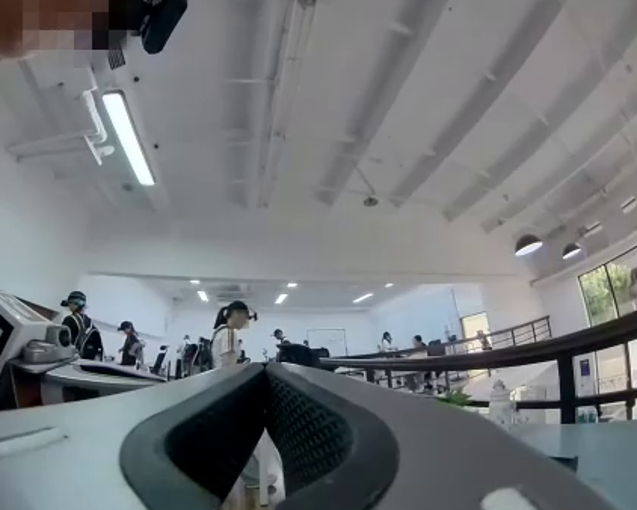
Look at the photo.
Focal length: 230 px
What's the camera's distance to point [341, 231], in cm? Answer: About 402.5 cm.
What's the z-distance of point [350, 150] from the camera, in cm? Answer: About 317.4 cm.
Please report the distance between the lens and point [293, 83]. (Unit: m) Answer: About 1.920 m.
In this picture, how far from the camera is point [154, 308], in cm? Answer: About 435.9 cm.
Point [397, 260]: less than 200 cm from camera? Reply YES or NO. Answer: NO.
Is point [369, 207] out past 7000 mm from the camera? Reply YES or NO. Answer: NO.
